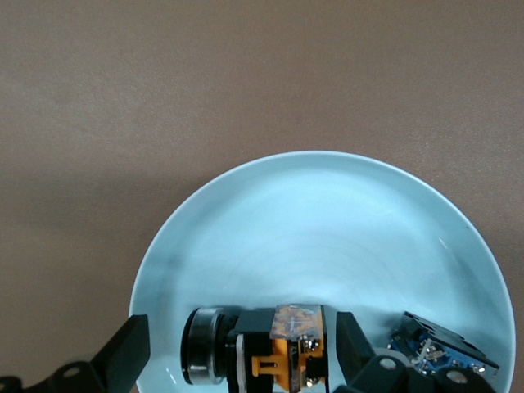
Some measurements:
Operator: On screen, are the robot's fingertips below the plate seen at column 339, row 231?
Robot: yes
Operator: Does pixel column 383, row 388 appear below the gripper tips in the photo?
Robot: yes
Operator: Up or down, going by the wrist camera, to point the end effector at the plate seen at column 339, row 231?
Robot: up
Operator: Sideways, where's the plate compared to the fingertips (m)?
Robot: right: 0.049
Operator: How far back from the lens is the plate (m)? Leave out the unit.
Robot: 0.163
